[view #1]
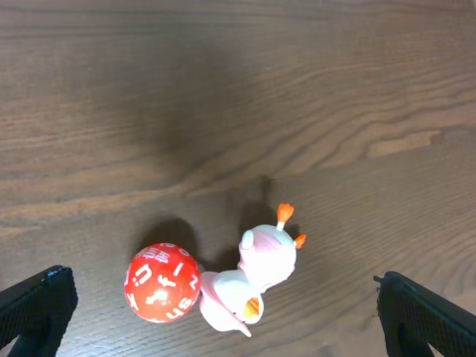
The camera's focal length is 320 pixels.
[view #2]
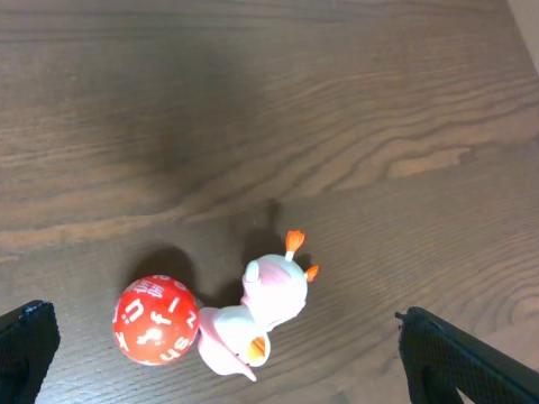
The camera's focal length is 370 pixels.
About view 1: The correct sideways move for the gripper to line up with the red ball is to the left.
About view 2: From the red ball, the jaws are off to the right as seen in the photo.
